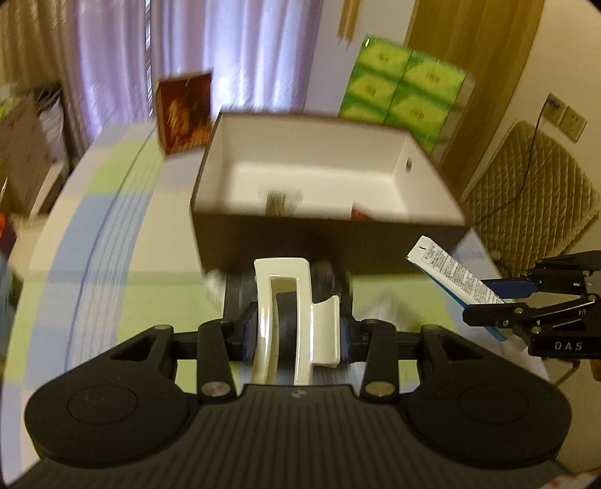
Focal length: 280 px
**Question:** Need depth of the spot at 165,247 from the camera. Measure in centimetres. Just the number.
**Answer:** 36.8

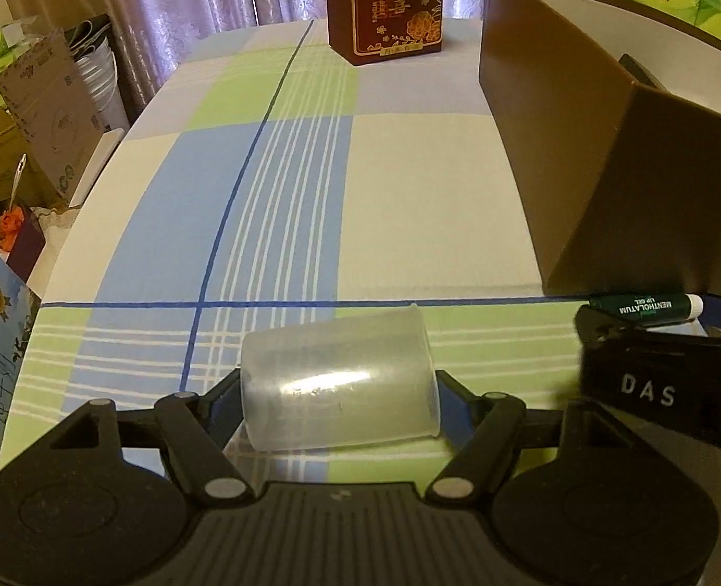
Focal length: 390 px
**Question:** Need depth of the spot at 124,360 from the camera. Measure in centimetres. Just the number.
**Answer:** 17.6

